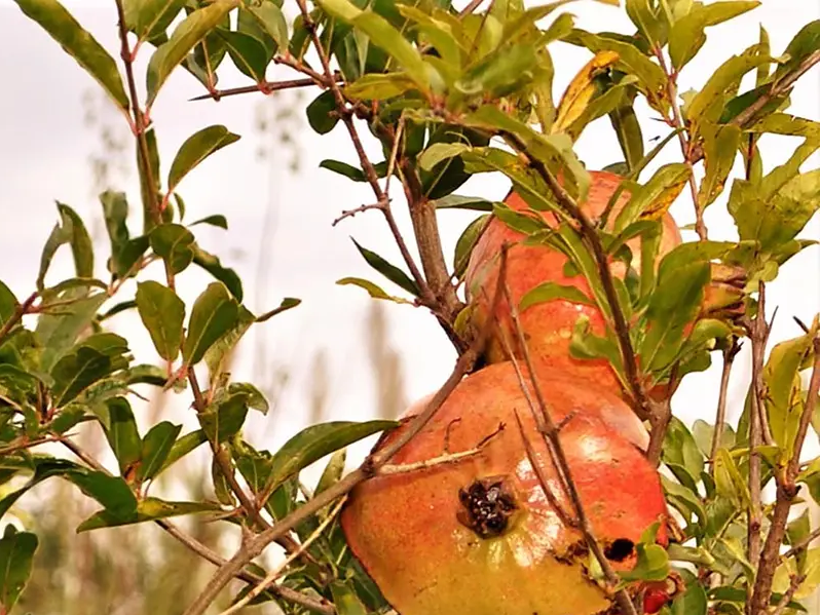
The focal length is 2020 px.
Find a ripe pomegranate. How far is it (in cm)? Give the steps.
Location: (506, 513)
Endpoints: (370, 575), (643, 441)
Span in the image = √((643 − 370)² + (575 − 441)²) = 304 px
Actual span ≈ 8.5 cm
Distance = focal length × actual span ÷ span in the image = 2020 × 8.5 ÷ 304 = 56.5 cm
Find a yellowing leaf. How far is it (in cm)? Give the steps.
Location: (582, 90)
Endpoints: (555, 132), (606, 50)
Span in the image = √((606 − 555)² + (132 − 50)²) = 97 px
Actual span ≈ 3.0 cm
Distance = focal length × actual span ÷ span in the image = 2020 × 3.0 ÷ 97 = 62.5 cm
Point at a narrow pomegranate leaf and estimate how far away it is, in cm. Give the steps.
Location: (319, 446)
Endpoints: (264, 485), (395, 421)
Span in the image = √((395 − 264)² + (485 − 421)²) = 146 px
Actual span ≈ 4.4 cm
Distance = focal length × actual span ÷ span in the image = 2020 × 4.4 ÷ 146 = 60.9 cm
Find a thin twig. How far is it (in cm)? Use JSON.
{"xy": [610, 578], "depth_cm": 54.2}
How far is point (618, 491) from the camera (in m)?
0.559
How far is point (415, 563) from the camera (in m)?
0.567
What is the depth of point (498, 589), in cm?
55.4
